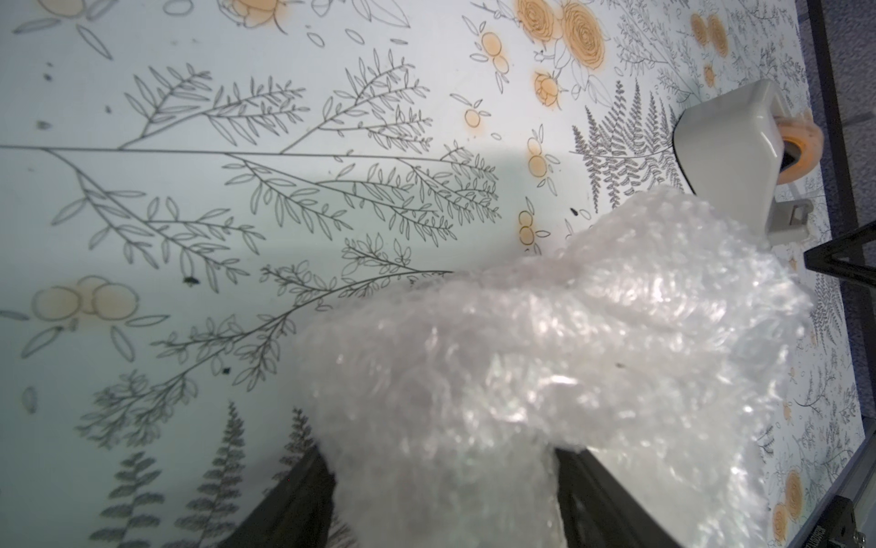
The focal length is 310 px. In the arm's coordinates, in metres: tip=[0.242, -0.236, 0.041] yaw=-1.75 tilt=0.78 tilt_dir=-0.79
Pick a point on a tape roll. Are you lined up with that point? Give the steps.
Tape roll: at (801, 134)
Going straight down, the gripper lands at: (411, 424)
Gap right in the image ~ 0.247 m
Gap up in the image ~ 0.148 m
Image right, in the arm's axes = (cos(yaw), sin(yaw)) = (cos(-1.75), sin(-1.75)) = (-0.178, -0.984)
Image up, in the arm's axes = (-sin(yaw), cos(yaw)) = (0.984, -0.178)
Move = gap right * image right + gap up * image up = 0.247 * (-0.178, -0.984) + 0.148 * (0.984, -0.178) = (0.102, -0.269) m
New position = tip + move = (0.242, -0.236) + (0.102, -0.269) = (0.344, -0.505) m
Length of the move = sqrt(0.102**2 + (-0.269)**2) = 0.288 m
Lined up (within 0.02 m)? 0.288 >= 0.02, so no
